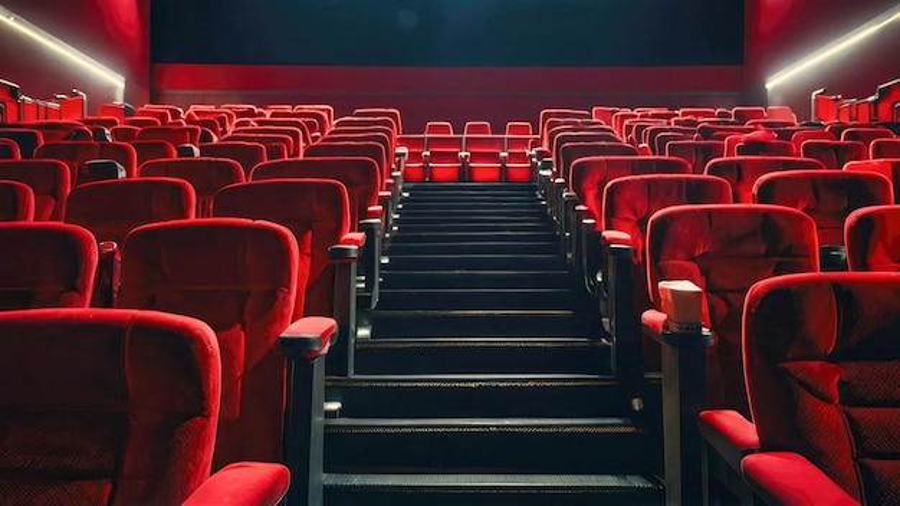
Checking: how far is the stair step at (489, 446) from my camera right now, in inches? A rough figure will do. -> 156 in
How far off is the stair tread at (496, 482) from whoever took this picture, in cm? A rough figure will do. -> 382 cm
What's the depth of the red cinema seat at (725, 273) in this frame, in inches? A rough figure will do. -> 152 in
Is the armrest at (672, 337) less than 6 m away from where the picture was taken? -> Yes
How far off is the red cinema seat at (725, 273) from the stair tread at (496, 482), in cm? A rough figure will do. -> 103 cm
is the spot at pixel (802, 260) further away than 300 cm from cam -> Yes
